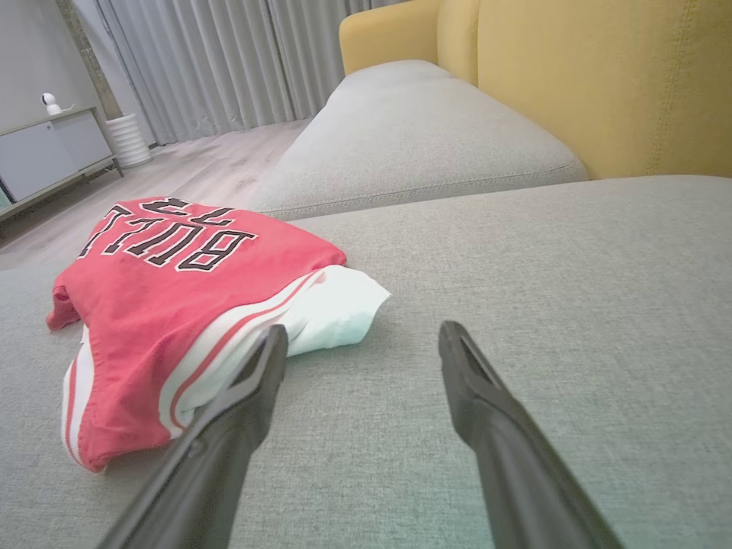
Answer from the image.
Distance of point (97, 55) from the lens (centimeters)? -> 302.3 centimeters
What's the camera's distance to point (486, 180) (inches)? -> 21.9 inches
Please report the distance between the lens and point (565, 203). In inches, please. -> 13.7 inches
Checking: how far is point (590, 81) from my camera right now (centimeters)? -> 58.2 centimeters
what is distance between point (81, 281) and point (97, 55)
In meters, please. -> 3.845 meters
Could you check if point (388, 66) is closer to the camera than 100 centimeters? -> no
